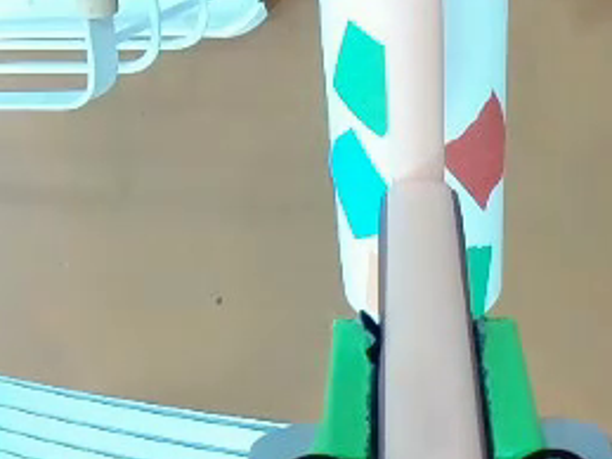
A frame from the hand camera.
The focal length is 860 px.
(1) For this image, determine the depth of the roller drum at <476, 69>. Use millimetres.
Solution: about 176 millimetres
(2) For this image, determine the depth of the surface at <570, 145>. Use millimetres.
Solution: about 384 millimetres
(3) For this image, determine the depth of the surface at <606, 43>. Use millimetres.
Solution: about 356 millimetres
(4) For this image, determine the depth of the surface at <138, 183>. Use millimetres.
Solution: about 476 millimetres
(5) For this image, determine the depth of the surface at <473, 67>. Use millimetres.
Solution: about 176 millimetres
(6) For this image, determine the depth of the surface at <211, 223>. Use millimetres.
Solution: about 471 millimetres
